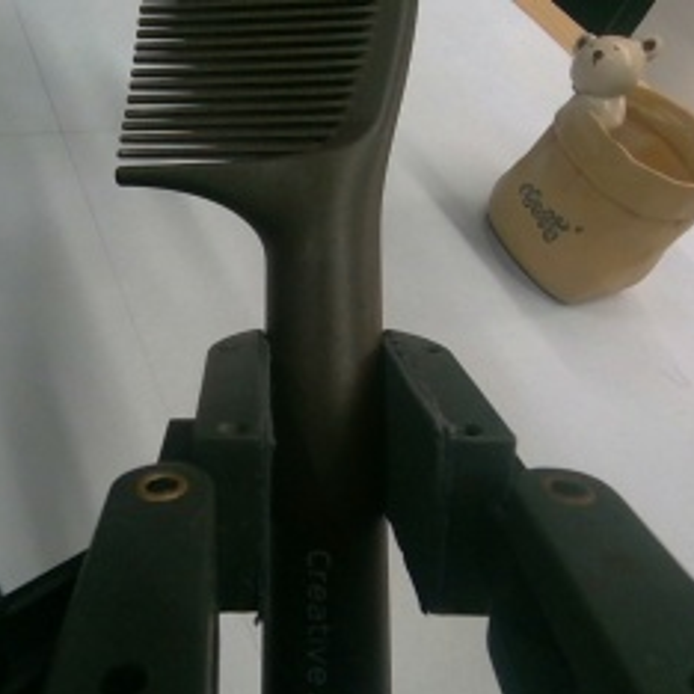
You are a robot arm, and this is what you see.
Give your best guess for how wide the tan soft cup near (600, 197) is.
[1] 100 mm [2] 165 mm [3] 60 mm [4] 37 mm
1
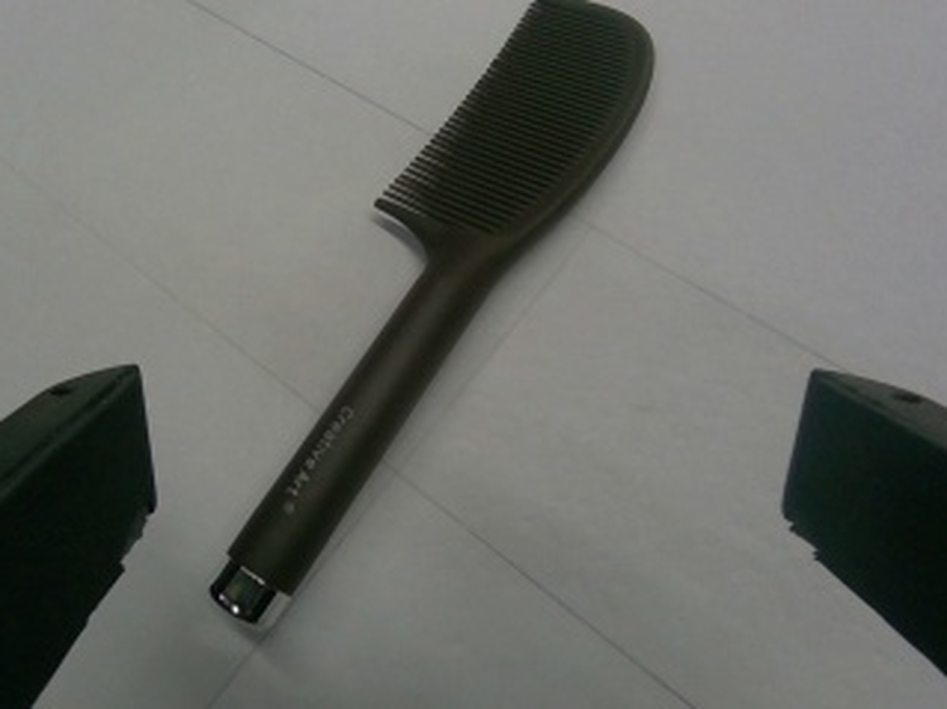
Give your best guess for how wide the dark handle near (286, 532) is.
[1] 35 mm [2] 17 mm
2
